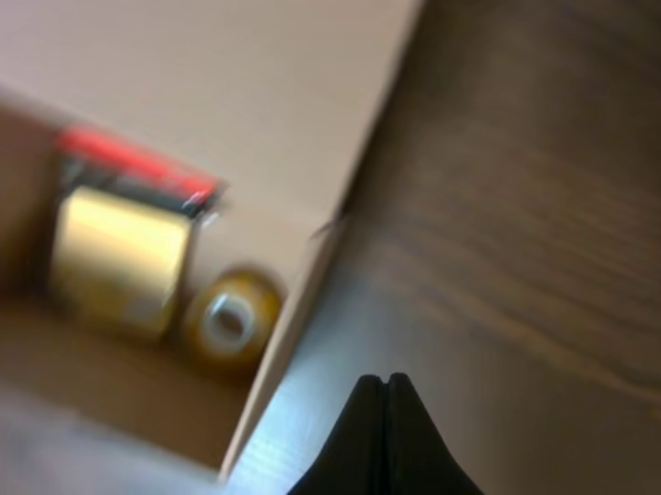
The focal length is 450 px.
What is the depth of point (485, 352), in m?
0.30
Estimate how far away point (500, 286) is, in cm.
29.7
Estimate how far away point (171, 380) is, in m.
0.28
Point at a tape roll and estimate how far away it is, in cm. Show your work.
Position in the image: (233, 311)
Edge pixels: (211, 369), (248, 271)
Size in pixels = √((248 − 211)² + (369 − 271)²) = 105 px
Physical size ≈ 7.0 cm
Depth = focal length × physical size / size in pixels = 450 × 7.0 / 105 = 30.0 cm
